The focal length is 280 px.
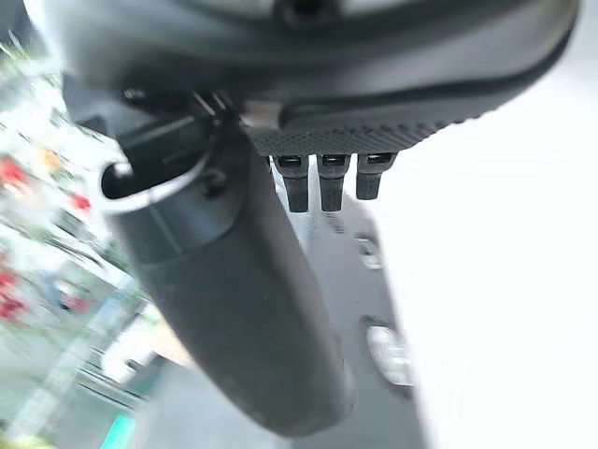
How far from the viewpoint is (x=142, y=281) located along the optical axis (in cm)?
6.0

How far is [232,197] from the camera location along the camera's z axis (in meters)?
0.057

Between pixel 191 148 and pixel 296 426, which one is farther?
pixel 296 426

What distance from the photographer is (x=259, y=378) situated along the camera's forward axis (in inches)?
2.93

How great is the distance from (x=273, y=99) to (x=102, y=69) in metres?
0.028

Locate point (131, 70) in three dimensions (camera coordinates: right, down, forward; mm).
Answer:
(-26, -26, 45)

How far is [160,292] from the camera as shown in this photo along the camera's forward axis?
60 millimetres

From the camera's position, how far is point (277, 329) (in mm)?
70

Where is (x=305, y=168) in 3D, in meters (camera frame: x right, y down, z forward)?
(0.003, -0.028, 0.122)

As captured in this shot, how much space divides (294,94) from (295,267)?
0.134 ft

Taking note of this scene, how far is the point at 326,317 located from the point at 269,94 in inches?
2.52

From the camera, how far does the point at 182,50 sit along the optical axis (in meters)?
0.042

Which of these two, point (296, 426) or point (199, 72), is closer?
point (199, 72)

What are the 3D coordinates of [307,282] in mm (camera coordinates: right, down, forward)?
(3, 14, 79)

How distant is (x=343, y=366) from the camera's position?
0.098m

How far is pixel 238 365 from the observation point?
7.1 centimetres

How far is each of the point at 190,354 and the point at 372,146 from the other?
0.241 ft

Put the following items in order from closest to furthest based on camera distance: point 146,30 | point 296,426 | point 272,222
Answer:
1. point 146,30
2. point 272,222
3. point 296,426

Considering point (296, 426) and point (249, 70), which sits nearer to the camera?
point (249, 70)

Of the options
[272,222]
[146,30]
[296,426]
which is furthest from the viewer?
[296,426]

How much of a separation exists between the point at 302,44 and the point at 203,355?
6.9 centimetres

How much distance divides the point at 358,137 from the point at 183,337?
0.066 meters

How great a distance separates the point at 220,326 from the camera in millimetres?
65
